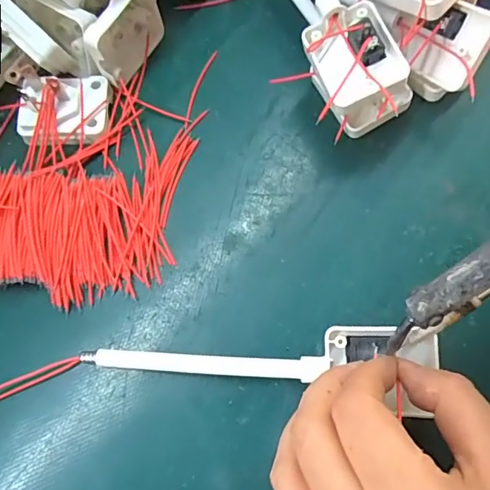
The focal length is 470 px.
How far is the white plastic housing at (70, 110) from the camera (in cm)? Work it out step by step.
Opposite edges: (17, 110), (108, 110)
Real size ≈ 4.8 cm
Apparent size = 108 − 17 = 91 px
Distance = focal length × real size ÷ apparent size = 470 × 4.8 ÷ 91 = 24.8 cm
